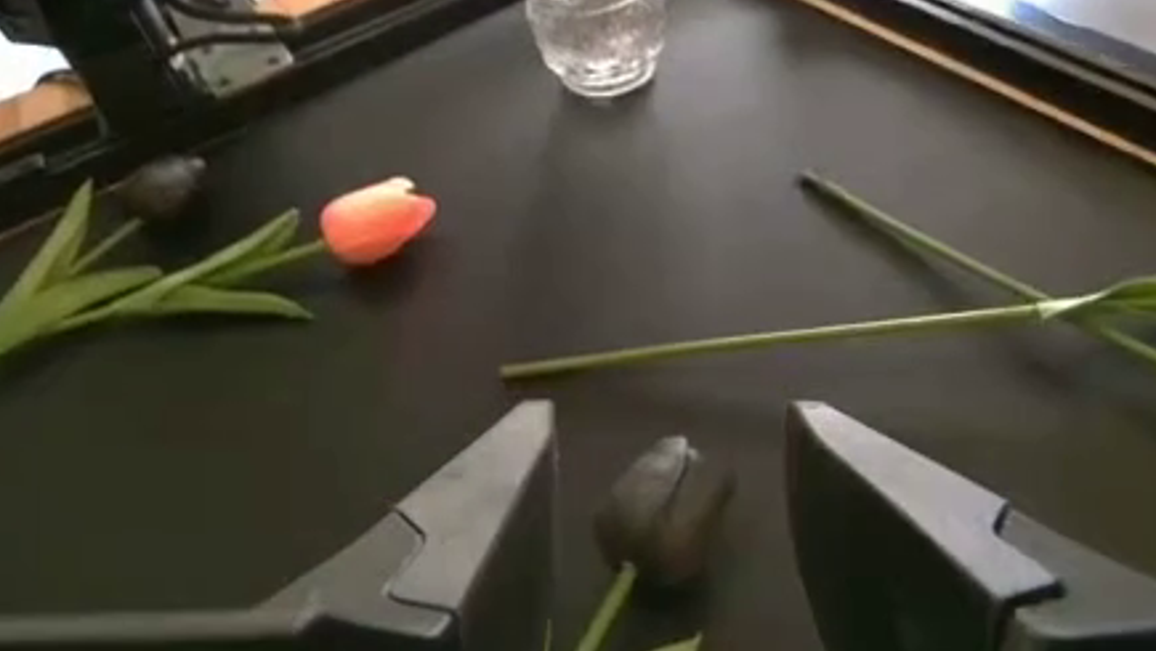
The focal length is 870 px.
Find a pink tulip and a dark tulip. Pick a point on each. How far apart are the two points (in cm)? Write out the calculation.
Pink tulip: at (373, 219), depth ≈ 39.3 cm
Dark tulip: at (657, 519), depth ≈ 24.9 cm
Difference in the image plane ≈ 15.5 cm
Depth difference = 39.3 − 24.9 = 14.4 cm
Total distance = √(difference in the image plane² + depth difference²) = √(15.5² + 14.4²) = 21.2 cm
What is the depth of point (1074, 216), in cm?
35.1
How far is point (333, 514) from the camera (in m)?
0.308
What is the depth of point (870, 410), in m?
0.301
